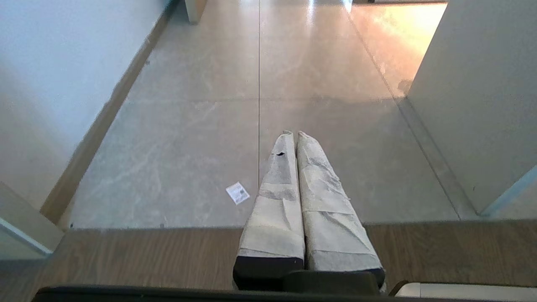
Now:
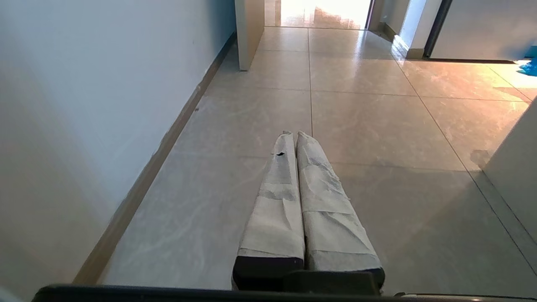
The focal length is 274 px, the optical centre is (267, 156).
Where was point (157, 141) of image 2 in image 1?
[107, 90]
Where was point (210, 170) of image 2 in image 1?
[163, 115]
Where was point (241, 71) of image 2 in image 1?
[190, 23]
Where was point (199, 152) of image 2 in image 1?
[152, 100]
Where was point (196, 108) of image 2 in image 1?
[147, 61]
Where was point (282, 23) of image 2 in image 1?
out of view
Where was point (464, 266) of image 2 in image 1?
[380, 169]
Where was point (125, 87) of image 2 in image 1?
[63, 33]
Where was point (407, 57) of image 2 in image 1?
[353, 2]
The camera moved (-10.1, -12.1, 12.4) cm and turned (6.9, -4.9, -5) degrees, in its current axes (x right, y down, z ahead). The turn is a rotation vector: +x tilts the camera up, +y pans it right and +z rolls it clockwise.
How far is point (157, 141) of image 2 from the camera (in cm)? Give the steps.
Match in image 1: (107, 90)
Lens distortion: small
With the camera's turn undone = (107, 90) rotated by (-6.9, 4.9, 5) degrees = (145, 114)
Shift in y = 114 - 141 = -27 px
Pixels from centre = 114 - 156 = -42 px
Depth = (focal length * move down - pixels from centre * move ahead) / shift = (274 * (-12.1) - (-42) * 12.4) / (-27) = (-3315.4 - (-520.8)) / (-27) = -2794.6 / (-27) = 103.5 cm
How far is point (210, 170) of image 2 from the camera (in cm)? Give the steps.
Match in image 1: (163, 115)
Lens distortion: small
With the camera's turn undone = (163, 115) rotated by (-6.9, 4.9, 5) degrees = (192, 141)
Shift in y = 141 - 170 = -29 px
Pixels from centre = 141 - 156 = -15 px
Depth = (focal length * move down - pixels from centre * move ahead) / shift = (274 * (-12.1) - (-15) * 12.4) / (-29) = (-3315.4 - (-186)) / (-29) = -3129.4 / (-29) = 107.9 cm
